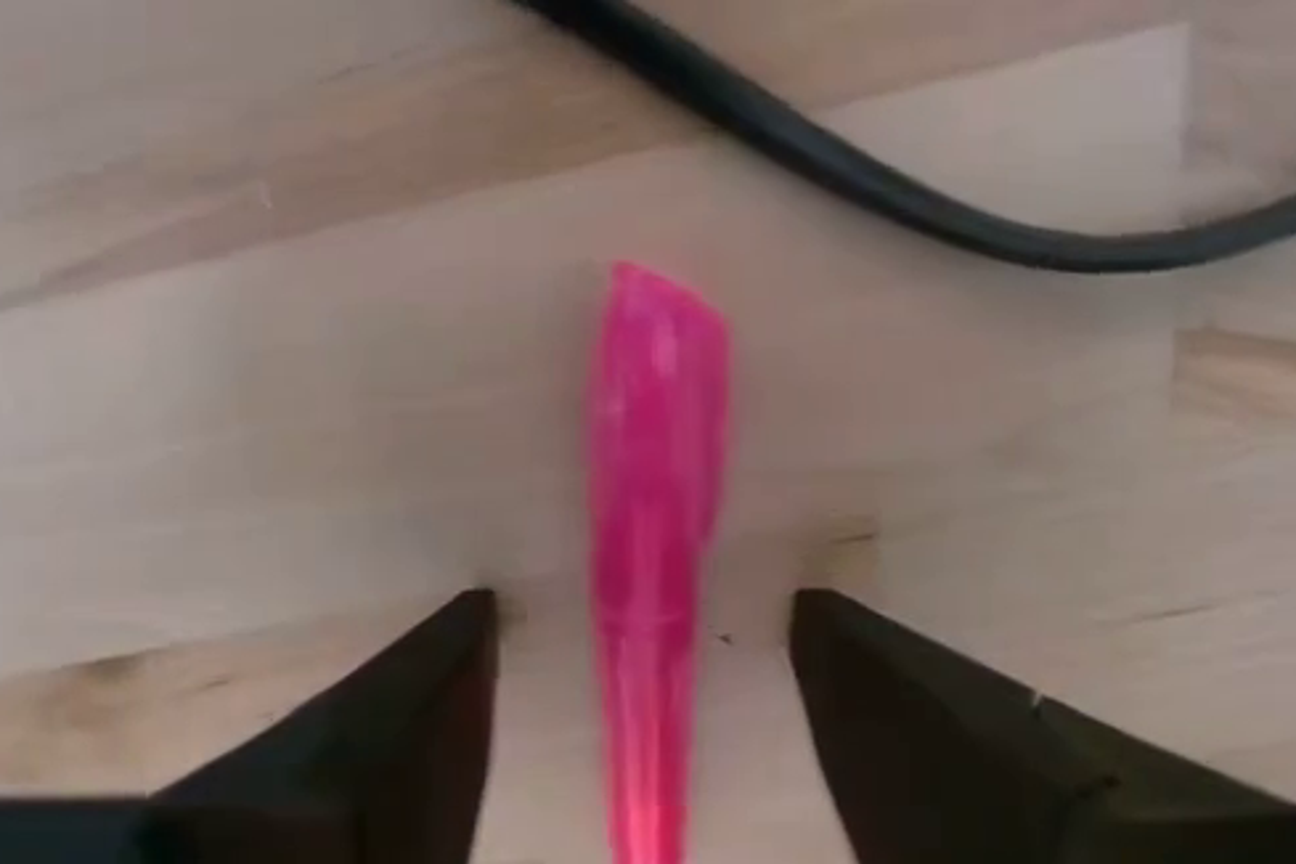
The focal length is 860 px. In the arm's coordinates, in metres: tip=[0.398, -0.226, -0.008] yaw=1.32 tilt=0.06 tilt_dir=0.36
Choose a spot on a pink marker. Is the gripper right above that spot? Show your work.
Pink marker: at (653, 557)
Going straight down, the gripper lands at: (656, 634)
Error right in the image ~ -0.002 m
Error up in the image ~ 0.014 m
Image right, in the arm's axes = (cos(yaw), sin(yaw)) = (cos(1.32), sin(1.32)) = (0.248, 0.969)
Image up, in the arm's axes = (-sin(yaw), cos(yaw)) = (-0.969, 0.248)
Move = error right * image right + error up * image up = -0.002 * (0.248, 0.969) + 0.014 * (-0.969, 0.248) = (-0.014, 0.002) m
New position = tip + move = (0.398, -0.226) + (-0.014, 0.002) = (0.384, -0.224) m
Length of the move = sqrt((-0.014)**2 + 0.002**2) = 0.014 m
Lined up (within 0.02 m)? 0.014 < 0.02, so yes
